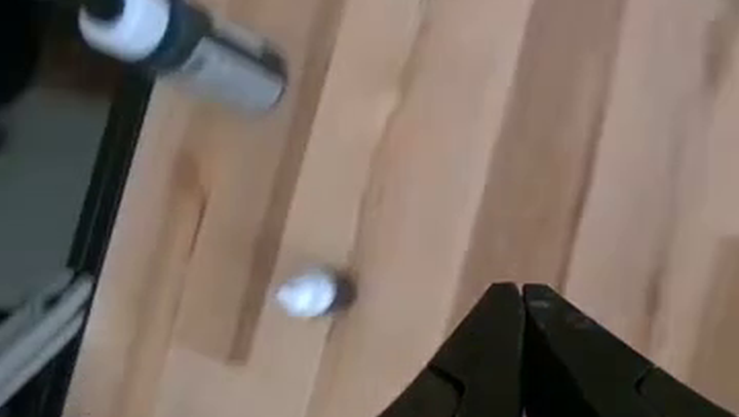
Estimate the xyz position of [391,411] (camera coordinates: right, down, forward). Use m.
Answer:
(0.002, 0.020, 0.065)

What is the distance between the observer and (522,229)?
0.276 meters

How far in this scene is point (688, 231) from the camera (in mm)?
251

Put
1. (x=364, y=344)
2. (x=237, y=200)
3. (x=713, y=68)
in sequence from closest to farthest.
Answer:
(x=713, y=68)
(x=364, y=344)
(x=237, y=200)

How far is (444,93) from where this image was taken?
29.7 centimetres

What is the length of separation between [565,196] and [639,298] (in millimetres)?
51

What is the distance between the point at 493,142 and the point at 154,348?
0.191 metres

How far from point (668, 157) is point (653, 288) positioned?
54mm

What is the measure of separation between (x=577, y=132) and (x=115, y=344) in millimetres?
246

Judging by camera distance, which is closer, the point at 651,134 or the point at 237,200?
the point at 651,134

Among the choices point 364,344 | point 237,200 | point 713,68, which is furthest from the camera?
point 237,200

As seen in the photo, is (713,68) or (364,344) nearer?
(713,68)

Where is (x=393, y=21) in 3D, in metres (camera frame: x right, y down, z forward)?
(0.012, -0.088, 0.312)

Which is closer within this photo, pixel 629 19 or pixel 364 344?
pixel 629 19

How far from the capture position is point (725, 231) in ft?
0.804

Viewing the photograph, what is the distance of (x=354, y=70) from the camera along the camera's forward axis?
316 millimetres

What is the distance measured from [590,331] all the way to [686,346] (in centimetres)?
19.4

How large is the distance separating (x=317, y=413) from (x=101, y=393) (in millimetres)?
117

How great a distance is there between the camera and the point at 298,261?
31.5 centimetres

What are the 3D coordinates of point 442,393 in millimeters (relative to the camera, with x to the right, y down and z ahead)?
(8, 19, 68)

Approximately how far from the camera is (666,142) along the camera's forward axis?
257 millimetres

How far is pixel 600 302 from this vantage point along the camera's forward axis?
0.261 metres

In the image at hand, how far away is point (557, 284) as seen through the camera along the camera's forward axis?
0.880 ft
